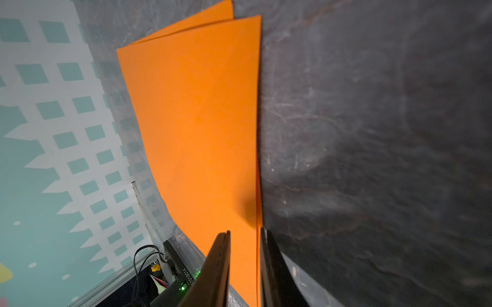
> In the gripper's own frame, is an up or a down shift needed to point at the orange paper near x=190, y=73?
up
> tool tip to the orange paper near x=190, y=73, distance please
9.6cm
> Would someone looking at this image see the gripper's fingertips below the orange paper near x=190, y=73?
yes
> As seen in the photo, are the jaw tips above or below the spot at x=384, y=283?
above
